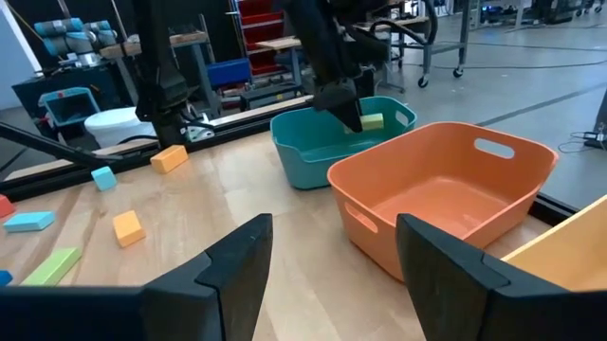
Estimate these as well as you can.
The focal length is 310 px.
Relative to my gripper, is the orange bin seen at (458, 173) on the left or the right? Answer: right
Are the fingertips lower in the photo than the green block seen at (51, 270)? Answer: no
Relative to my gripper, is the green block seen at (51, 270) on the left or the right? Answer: left
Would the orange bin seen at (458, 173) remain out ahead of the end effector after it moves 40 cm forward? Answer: no
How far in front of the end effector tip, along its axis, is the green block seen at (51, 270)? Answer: about 190 mm
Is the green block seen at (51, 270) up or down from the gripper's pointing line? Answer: down
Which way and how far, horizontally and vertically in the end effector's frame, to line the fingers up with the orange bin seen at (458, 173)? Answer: 189 mm right, 87 mm down
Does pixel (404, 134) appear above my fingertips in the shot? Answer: yes
